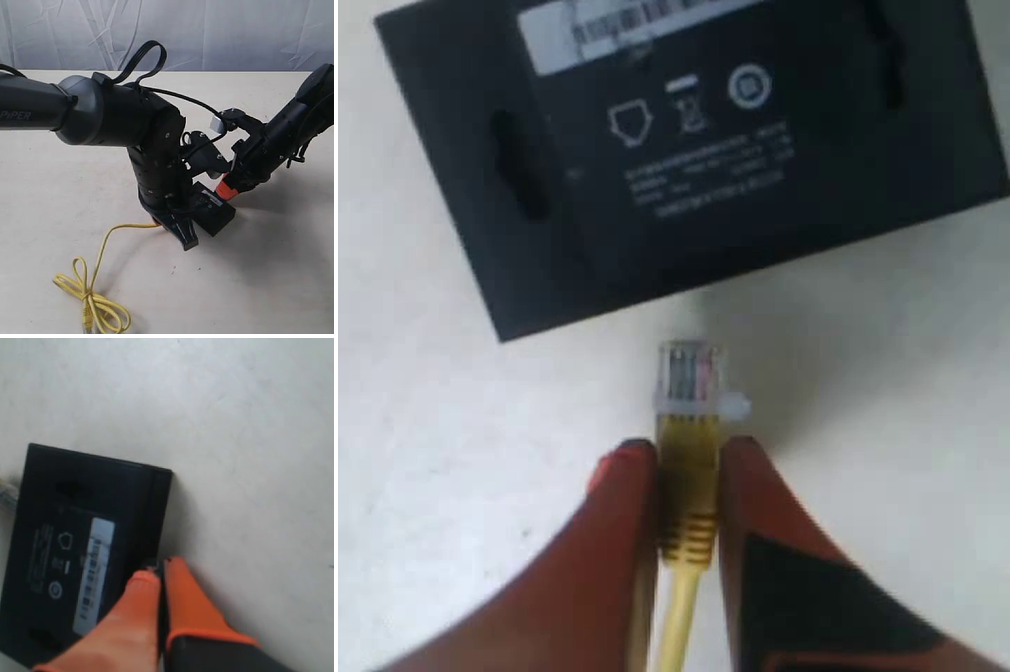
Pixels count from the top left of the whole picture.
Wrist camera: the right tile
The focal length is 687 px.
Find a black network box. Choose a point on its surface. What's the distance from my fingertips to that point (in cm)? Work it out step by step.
Where the fingertips would meet: at (691, 488), depth ≈ 12.0 cm
Black network box: at (685, 155), depth ≈ 10.1 cm
Forward = object depth - fingertip depth = 10.1 - 12.0 = -1.9 cm
Right of the fingertips ≈ -0.1 cm
Down from the fingertips ≈ -5.4 cm
Total distance = √(forward² + right² + down²) = √((-1.9)² + (-0.1)² + (-5.4)²) = 5.7 cm
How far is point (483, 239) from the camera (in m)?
0.105
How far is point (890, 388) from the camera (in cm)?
13.1
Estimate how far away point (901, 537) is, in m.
0.137
